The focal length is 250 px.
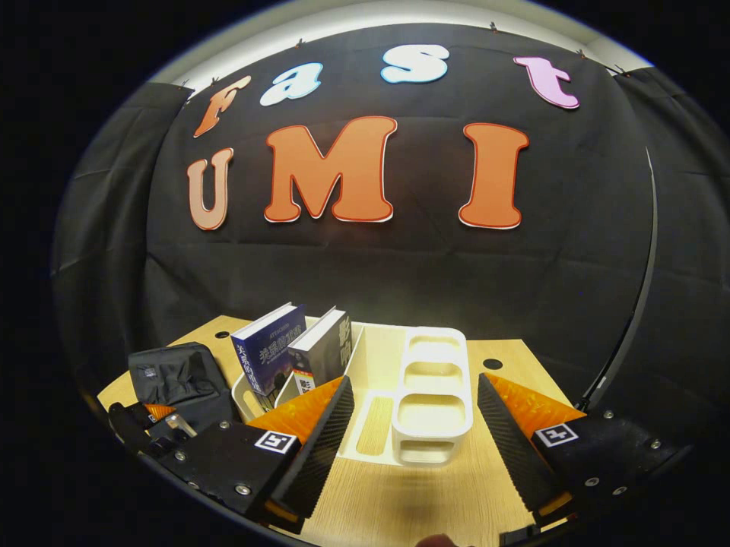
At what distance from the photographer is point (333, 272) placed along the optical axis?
0.682 m

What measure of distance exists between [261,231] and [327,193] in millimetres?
255

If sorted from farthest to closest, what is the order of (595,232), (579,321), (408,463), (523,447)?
1. (579,321)
2. (595,232)
3. (408,463)
4. (523,447)

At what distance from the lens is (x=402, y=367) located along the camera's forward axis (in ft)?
1.121

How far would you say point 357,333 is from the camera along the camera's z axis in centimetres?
46.8

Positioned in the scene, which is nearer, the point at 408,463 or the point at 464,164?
the point at 408,463

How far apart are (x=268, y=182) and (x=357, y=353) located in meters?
0.578

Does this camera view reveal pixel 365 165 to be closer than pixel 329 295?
Yes

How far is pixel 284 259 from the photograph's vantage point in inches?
28.05

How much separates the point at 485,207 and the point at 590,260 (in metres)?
0.363

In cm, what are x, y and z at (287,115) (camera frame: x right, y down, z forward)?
(-25.6, -52.4, 55.2)

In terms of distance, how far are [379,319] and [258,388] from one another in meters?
0.450

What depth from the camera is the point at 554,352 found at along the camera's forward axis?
0.581 m

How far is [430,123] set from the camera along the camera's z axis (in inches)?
18.51

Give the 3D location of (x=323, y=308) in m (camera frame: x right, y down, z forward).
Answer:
(-0.129, 0.121, 0.739)

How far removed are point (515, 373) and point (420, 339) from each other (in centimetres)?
30.6

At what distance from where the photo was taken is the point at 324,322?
364mm

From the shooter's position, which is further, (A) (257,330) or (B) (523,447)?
(A) (257,330)

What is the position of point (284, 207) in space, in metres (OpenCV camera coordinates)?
(-0.232, -0.208, 0.649)

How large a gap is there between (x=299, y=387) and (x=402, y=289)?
42.3 centimetres

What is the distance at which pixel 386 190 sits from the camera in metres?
0.560

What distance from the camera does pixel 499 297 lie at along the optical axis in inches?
23.07

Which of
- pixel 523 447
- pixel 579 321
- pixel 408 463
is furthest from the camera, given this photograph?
pixel 579 321
